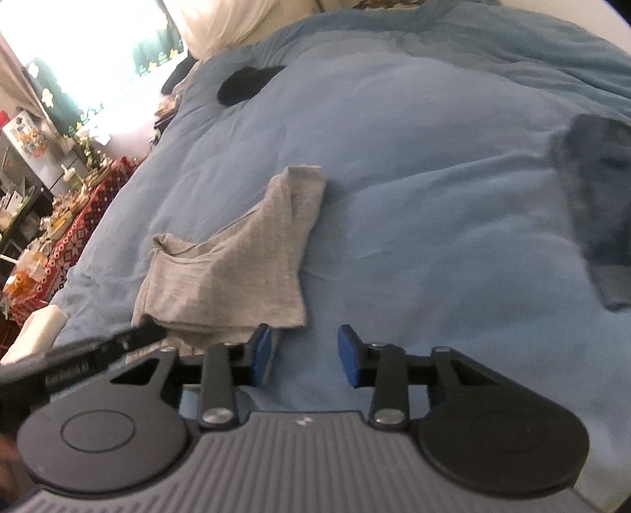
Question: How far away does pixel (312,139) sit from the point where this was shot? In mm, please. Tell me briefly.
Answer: Its depth is about 388 millimeters.

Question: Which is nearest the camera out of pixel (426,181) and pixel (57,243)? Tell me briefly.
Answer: Pixel (426,181) sits closer.

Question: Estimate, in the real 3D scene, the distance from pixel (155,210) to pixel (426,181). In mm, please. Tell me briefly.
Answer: Roughly 525 millimeters in a straight line.

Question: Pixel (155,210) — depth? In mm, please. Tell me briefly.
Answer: That's 547 millimeters.

